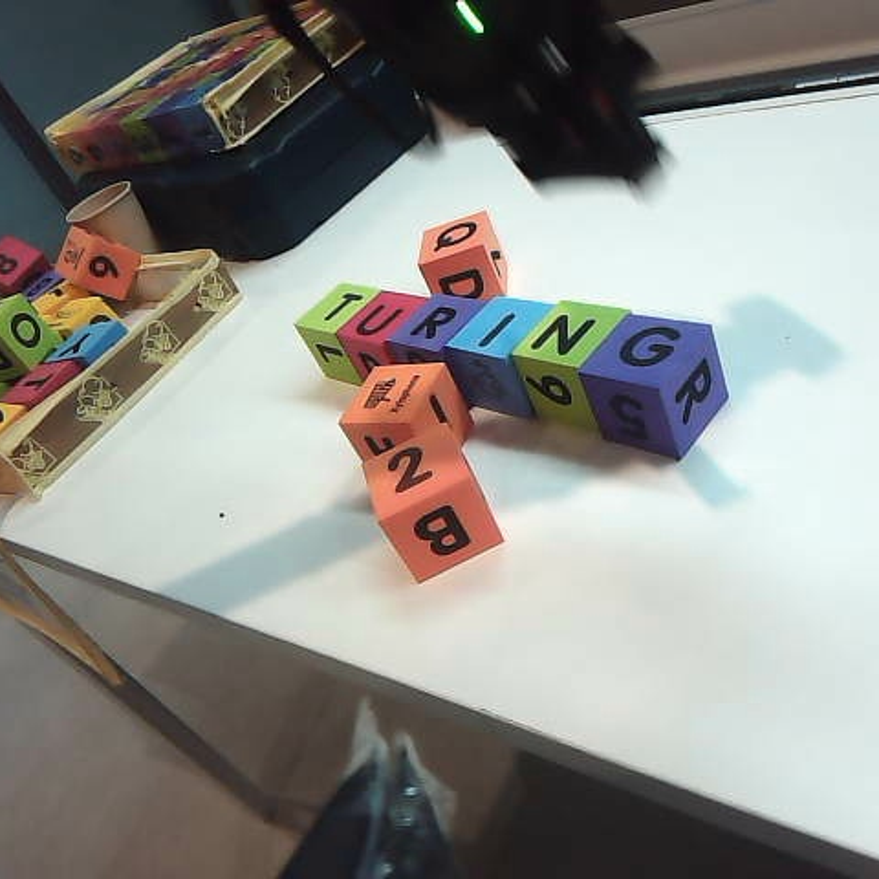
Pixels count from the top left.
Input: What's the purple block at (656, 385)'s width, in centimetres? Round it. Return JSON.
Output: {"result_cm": 7}
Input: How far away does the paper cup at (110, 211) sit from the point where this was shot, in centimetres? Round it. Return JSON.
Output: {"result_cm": 86}
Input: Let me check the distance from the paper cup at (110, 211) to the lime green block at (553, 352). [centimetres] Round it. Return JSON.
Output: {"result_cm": 61}
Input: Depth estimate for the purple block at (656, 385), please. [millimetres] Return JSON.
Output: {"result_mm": 398}
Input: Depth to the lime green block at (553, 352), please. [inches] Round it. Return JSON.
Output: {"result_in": 18}
